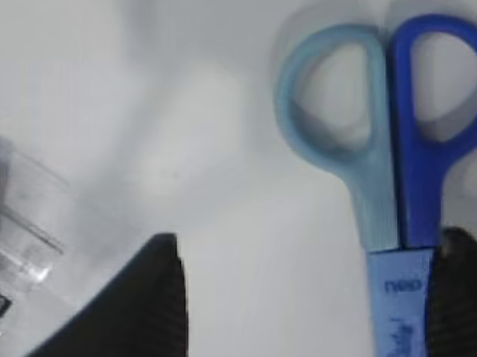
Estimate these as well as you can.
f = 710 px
lateral correction for the scissors located at <393, 145>	22 millimetres to the right
approach-axis distance from the fingertips to the scissors located at <393, 145>	47 millimetres
